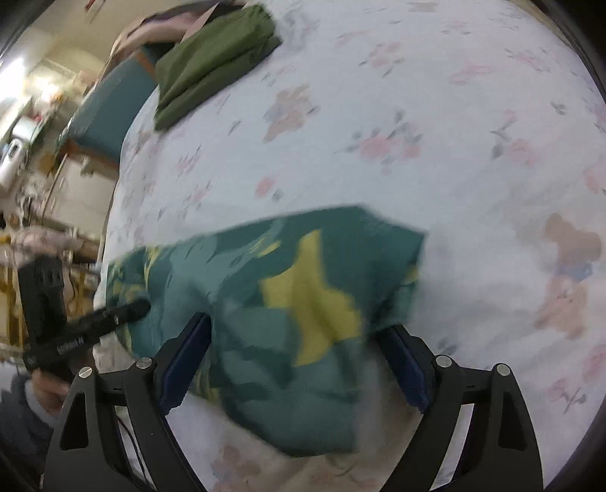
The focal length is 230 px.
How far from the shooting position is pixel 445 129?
3.95 inches

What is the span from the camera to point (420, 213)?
0.338 feet

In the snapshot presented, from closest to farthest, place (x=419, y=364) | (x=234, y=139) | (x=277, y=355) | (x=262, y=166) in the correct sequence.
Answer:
1. (x=419, y=364)
2. (x=277, y=355)
3. (x=262, y=166)
4. (x=234, y=139)

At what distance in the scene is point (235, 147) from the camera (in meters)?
0.196

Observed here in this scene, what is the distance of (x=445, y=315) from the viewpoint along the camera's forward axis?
0.086 m

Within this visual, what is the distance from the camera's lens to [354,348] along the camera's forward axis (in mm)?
82

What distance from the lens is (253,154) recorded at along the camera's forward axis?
179mm

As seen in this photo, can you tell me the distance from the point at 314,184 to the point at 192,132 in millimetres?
224

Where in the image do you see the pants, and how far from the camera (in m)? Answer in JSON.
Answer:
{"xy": [273, 302], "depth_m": 0.091}

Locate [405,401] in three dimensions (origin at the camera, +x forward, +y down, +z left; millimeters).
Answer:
(85, 72, -53)

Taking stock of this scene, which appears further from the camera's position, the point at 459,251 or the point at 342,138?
the point at 342,138

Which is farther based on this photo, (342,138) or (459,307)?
(342,138)

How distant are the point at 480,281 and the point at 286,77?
24.2cm

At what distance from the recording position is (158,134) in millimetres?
344

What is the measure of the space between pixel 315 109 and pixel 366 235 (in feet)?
0.410

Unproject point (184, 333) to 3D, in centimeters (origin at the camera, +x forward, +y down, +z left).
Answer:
(9.1, 3.6, 4.9)

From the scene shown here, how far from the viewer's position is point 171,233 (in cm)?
21.3

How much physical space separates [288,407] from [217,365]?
0.041 m
